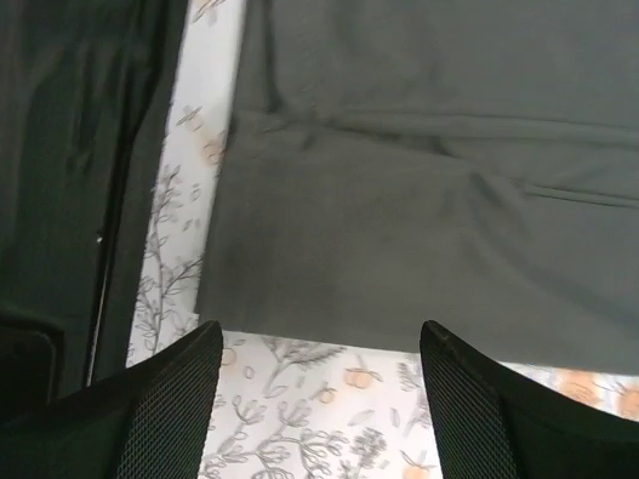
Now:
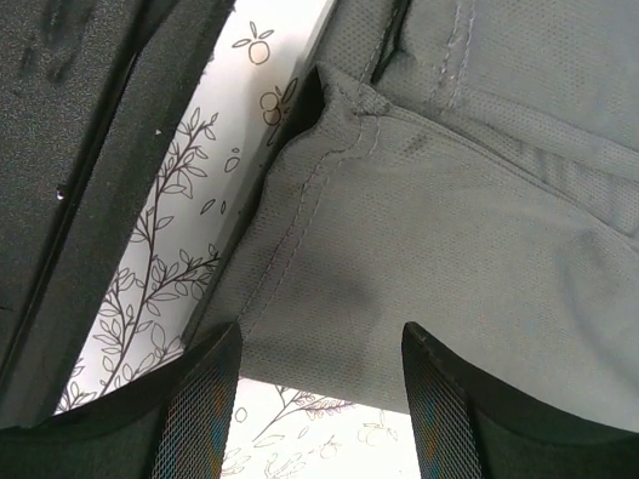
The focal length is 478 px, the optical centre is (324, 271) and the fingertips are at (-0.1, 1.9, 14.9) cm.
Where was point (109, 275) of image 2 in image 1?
[137, 283]
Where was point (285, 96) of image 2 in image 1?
[219, 143]
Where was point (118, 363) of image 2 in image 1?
[155, 343]
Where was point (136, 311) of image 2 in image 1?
[158, 304]
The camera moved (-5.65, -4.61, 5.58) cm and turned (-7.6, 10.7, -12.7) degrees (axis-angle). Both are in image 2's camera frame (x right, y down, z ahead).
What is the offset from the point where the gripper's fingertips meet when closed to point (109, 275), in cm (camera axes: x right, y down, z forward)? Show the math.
Same point in image 1: (137, 283)
Lens distortion: small
With the camera's turn undone = (137, 283) rotated by (7.6, -10.7, 12.7) degrees = (32, 161)
Disparity in y = 161 - 275 = -114 px
Pixels from centre = 161 - 271 = -110 px
Depth = (focal length · move down - pixels from centre · move ahead) / disparity = (478 · (-4.61) - (-110) · 5.58) / (-114) = (-2203.58 - (-613.8)) / (-114) = -1589.78 / (-114) = 13.9 cm
Right of the camera = (x - centre x) · depth / focal length = (109 - 324) · 13.9 / 478 = -6.3 cm
Down from the camera = (y - centre y) · depth / focal length = (275 - 271) · 13.9 / 478 = 0.1 cm
Offset = (right, down, depth) - fingertips = (-6.3, 0.1, 13.9) - (-0.1, 1.9, 14.9) = (-6.2, -1.8, -1.0) cm
Would closing now pinch that exact spot? no
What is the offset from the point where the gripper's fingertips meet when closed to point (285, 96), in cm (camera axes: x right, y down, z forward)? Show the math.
Same point in image 1: (219, 143)
Lens distortion: small
With the camera's turn undone = (219, 143) rotated by (7.6, -10.7, 12.7) degrees = (155, 30)
Disparity in x = 155 - 285 = -130 px
Pixels from centre = 155 - 324 = -169 px
Depth = (focal length · move right - pixels from centre · move ahead) / disparity = (478 · (-5.65) - (-169) · 5.58) / (-130) = (-2700.7 - (-943.02)) / (-130) = -1757.68 / (-130) = 13.5 cm
Right of the camera = (x - centre x) · depth / focal length = (285 - 324) · 13.5 / 478 = -1.1 cm
Down from the camera = (y - centre y) · depth / focal length = (96 - 271) · 13.5 / 478 = -4.9 cm
Offset = (right, down, depth) - fingertips = (-1.1, -4.9, 13.5) - (-0.1, 1.9, 14.9) = (-1.0, -6.8, -1.4) cm
Would closing now pinch that exact spot? no
